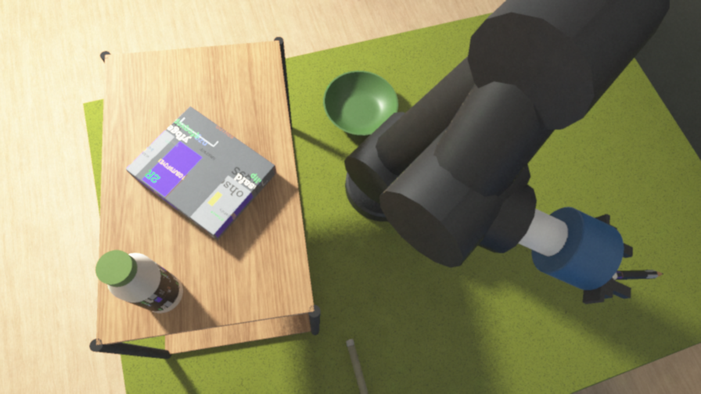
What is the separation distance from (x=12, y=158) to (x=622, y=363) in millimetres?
1788

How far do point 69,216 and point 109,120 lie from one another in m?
1.062

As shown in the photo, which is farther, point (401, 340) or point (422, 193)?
point (401, 340)

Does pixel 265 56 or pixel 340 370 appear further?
pixel 340 370

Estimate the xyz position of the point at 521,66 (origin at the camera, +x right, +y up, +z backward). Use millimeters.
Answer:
(128, 98, -344)

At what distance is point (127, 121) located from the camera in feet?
1.937

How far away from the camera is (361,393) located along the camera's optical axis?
71.6 centimetres

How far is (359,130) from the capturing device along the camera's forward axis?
0.885 meters

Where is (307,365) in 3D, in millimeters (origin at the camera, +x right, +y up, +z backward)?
(-68, -269, -734)

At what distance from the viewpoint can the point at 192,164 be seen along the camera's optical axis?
0.550 m

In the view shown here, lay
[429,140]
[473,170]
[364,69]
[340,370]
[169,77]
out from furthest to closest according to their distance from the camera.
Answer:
[364,69], [340,370], [169,77], [429,140], [473,170]

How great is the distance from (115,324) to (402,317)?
0.442 metres

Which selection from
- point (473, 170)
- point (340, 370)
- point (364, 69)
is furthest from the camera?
point (364, 69)

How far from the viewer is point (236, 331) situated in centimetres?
73.6

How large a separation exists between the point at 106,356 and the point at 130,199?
99.4cm

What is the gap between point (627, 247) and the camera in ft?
1.716

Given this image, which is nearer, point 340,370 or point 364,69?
point 340,370

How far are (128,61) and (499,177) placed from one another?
1.679 feet

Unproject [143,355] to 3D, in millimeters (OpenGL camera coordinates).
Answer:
(-277, -212, -615)

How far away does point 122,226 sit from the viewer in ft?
1.774

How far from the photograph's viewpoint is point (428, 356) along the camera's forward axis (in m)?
0.751

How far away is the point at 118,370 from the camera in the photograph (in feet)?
4.296

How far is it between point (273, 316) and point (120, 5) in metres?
1.726
